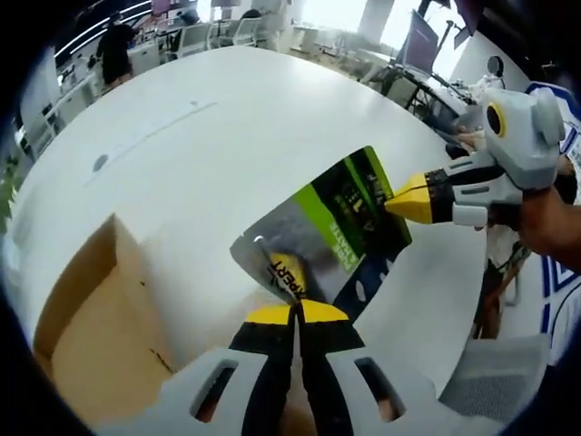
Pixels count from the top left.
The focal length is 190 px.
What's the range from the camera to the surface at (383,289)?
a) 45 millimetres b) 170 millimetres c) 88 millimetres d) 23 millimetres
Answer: b) 170 millimetres
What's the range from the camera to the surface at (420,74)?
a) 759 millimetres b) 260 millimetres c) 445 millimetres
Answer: c) 445 millimetres
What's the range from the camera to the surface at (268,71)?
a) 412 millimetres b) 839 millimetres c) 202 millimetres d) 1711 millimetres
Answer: a) 412 millimetres
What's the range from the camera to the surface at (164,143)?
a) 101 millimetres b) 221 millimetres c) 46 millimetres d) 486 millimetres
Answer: b) 221 millimetres
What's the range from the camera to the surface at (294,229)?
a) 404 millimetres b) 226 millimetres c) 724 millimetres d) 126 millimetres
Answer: d) 126 millimetres
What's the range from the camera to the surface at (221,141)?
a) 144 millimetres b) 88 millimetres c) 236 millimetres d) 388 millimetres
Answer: c) 236 millimetres
